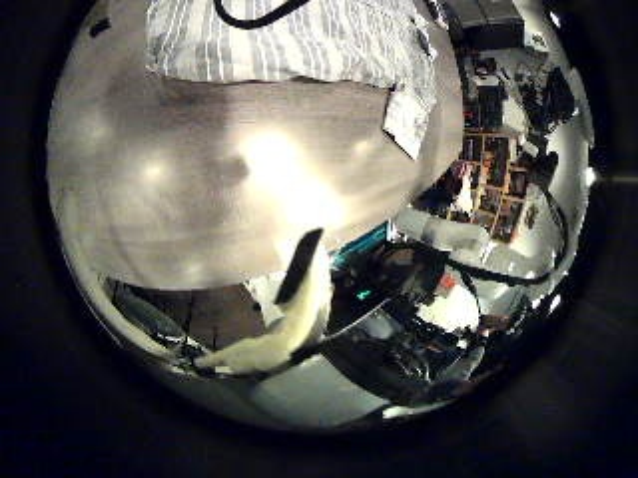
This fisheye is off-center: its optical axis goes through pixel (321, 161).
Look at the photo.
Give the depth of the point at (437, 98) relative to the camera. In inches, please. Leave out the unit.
16.0

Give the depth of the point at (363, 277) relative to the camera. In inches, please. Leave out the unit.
15.4

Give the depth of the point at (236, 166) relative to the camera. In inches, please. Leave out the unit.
6.5

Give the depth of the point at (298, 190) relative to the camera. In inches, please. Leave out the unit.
8.2

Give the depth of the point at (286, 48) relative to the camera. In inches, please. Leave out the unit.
5.7

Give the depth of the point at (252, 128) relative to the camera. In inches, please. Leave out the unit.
6.7

